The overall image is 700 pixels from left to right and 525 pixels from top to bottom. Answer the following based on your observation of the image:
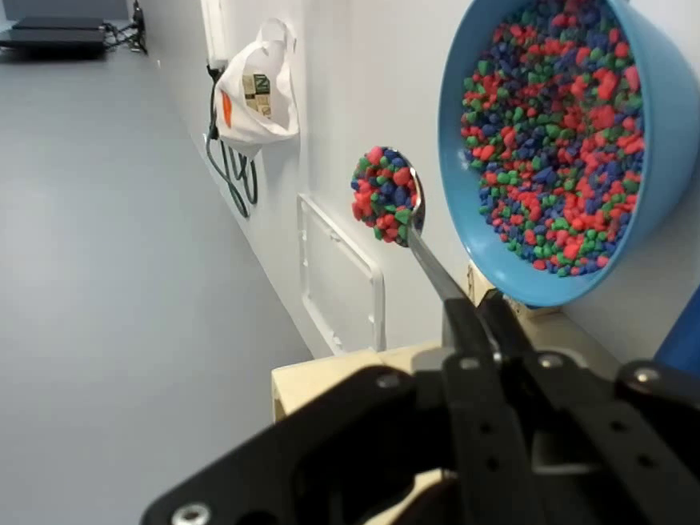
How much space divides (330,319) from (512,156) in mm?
626

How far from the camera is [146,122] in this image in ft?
9.056

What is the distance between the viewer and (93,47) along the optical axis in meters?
4.465

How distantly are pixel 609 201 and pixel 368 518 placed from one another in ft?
0.771

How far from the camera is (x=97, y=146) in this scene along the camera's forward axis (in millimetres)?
2391

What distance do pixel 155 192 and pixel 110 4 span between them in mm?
4212

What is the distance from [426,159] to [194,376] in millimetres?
699

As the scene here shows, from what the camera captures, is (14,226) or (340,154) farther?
(14,226)

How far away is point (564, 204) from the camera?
33.0 cm

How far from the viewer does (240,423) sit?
37.93 inches

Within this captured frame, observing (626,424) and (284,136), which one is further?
(284,136)

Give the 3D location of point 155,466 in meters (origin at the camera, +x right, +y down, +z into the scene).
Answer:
(-0.285, 0.302, 0.878)

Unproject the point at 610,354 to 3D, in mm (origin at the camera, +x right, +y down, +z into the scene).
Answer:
(164, 58, 361)

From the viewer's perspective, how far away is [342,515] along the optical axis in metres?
0.108

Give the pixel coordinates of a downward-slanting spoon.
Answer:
[434,266]

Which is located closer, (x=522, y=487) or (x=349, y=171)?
(x=522, y=487)

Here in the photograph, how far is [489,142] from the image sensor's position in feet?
1.230

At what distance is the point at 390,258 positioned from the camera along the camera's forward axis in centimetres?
68.1
